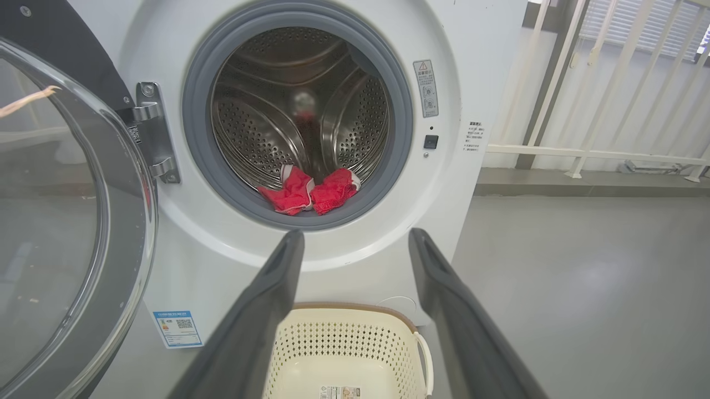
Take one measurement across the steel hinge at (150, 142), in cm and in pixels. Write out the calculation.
Actual size ≈ 12.0 cm
Edges: (137, 84), (158, 177)
Size in pixels = √((158 - 137)² + (177 - 84)²) = 95 px
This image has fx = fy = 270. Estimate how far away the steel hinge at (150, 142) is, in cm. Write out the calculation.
Depth = focal length × actual size / size in pixels = 270 × 12.0 / 95 = 34.1 cm
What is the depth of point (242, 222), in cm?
44.8
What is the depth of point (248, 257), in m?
0.469
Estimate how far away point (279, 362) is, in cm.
51.1
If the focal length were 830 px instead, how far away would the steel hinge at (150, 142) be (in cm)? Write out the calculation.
Depth = focal length × actual size / size in pixels = 830 × 12.0 / 95 = 104.8 cm
